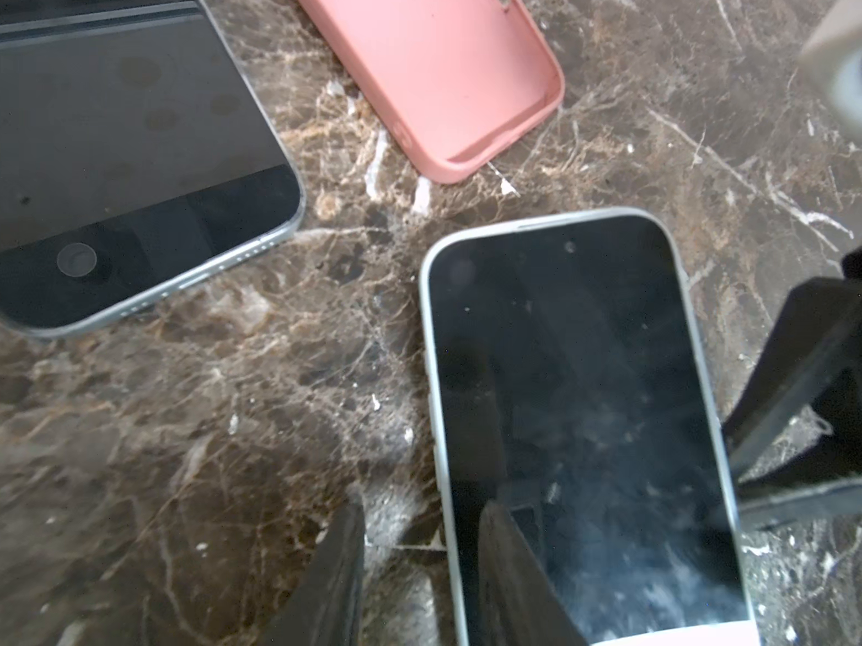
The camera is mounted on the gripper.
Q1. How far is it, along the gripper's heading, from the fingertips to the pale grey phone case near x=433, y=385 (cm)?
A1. 2.4

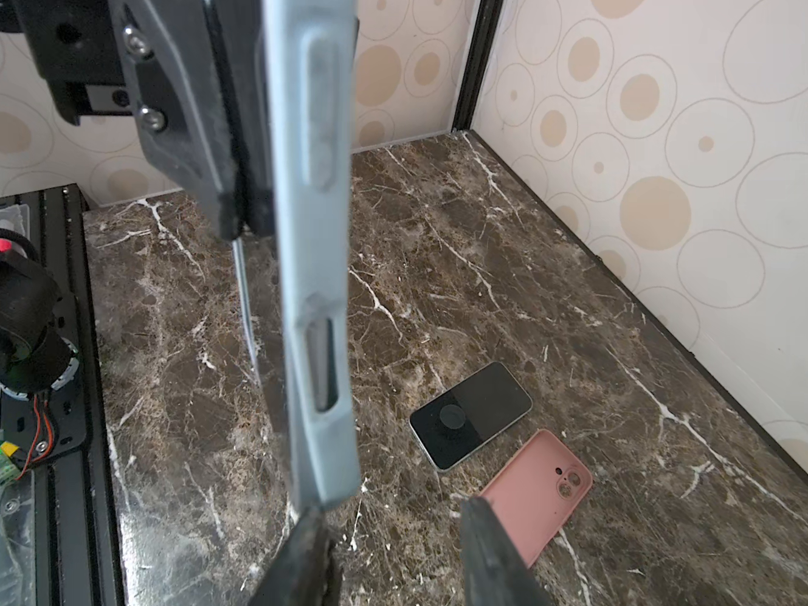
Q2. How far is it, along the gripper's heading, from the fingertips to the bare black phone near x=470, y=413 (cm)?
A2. 30.5

